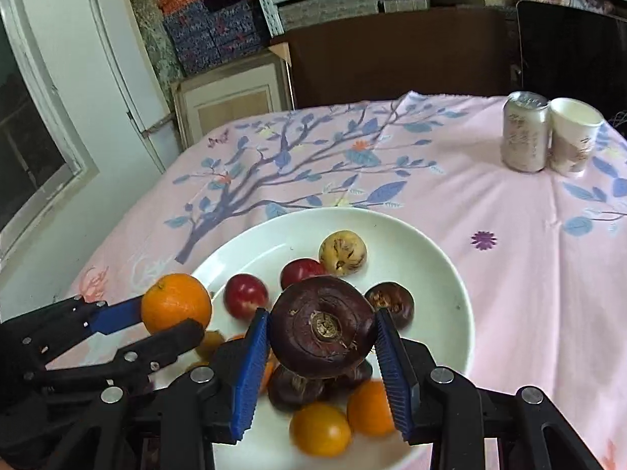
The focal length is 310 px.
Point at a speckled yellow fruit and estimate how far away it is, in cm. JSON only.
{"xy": [343, 252], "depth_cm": 25.8}
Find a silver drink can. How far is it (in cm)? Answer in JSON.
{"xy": [527, 131], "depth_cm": 29.6}
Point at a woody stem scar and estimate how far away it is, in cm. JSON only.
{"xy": [323, 327], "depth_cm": 11.0}
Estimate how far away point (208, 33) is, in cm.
117.7
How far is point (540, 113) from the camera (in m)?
0.278
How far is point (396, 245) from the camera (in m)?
0.267
